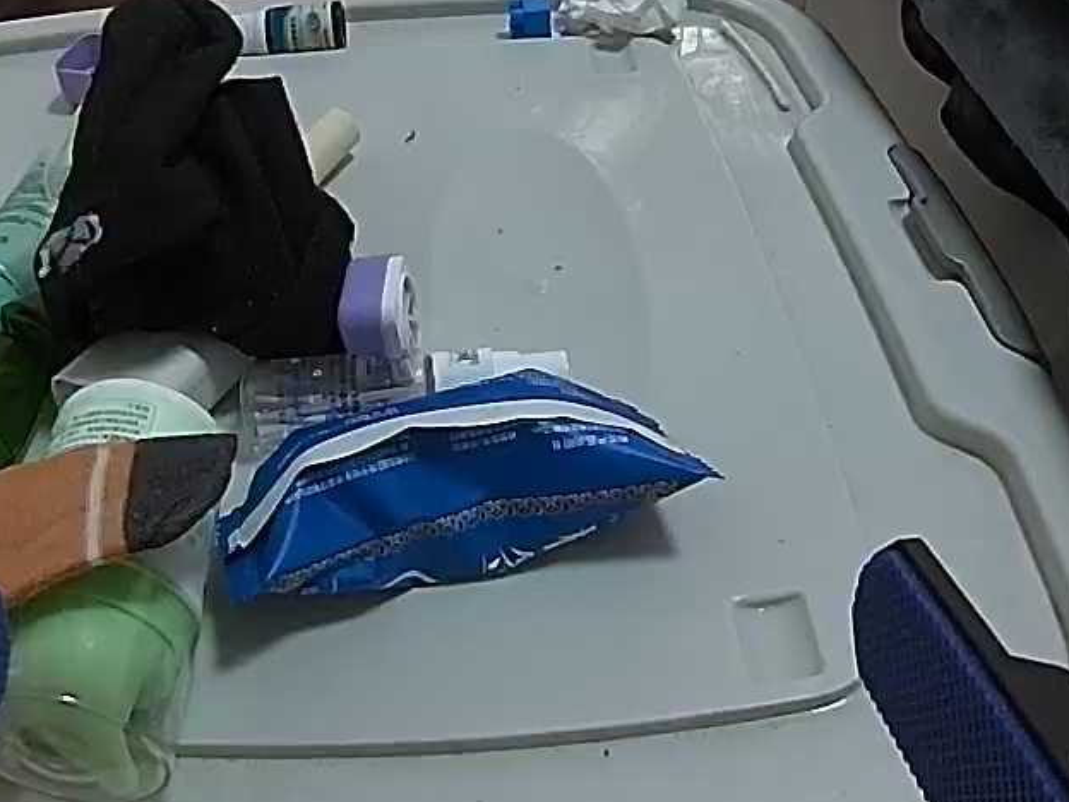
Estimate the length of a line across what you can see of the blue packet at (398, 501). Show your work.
True span ≈ 11.0 cm
Opposite edges: (219, 550), (659, 430)
Apparent span = √((659 - 219)² + (550 - 430)²) = 456 px
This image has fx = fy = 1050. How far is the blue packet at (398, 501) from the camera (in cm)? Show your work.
Depth = focal length × true span / apparent span = 1050 × 11.0 / 456 = 25.3 cm
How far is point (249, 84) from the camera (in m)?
0.313
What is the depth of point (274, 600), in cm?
25.3
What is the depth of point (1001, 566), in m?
0.242
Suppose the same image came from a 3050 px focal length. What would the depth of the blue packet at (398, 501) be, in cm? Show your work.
Depth = focal length × true span / apparent span = 3050 × 11.0 / 456 = 73.6 cm
